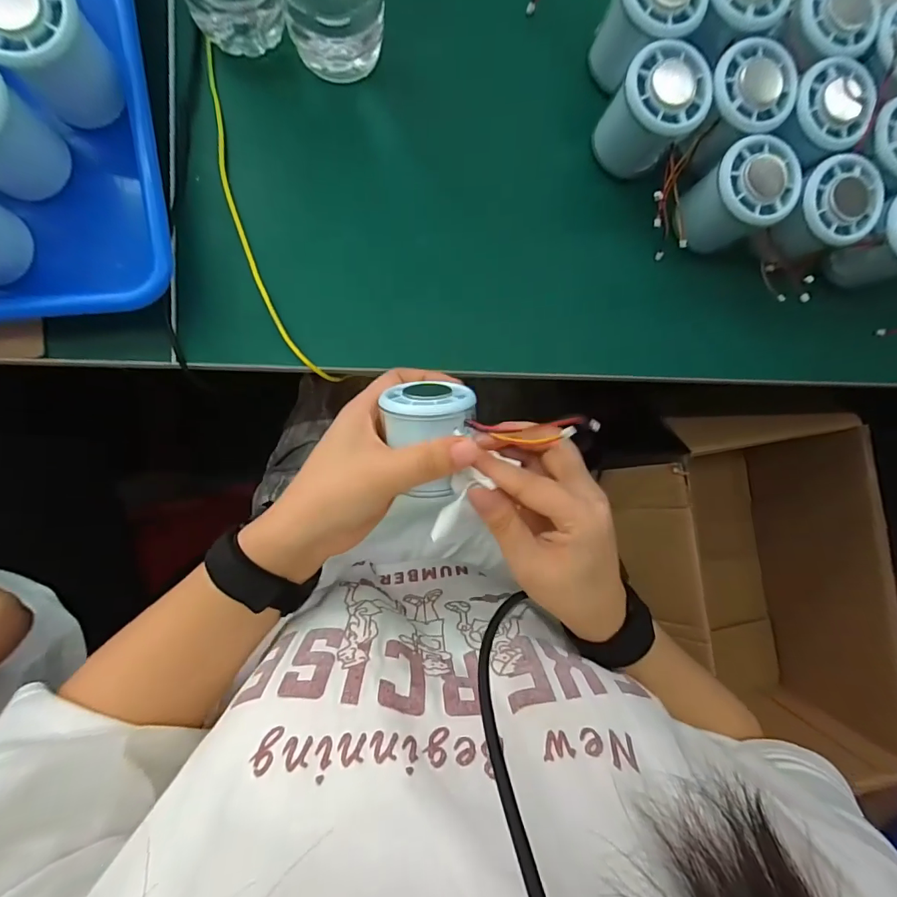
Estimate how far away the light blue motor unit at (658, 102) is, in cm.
30.4
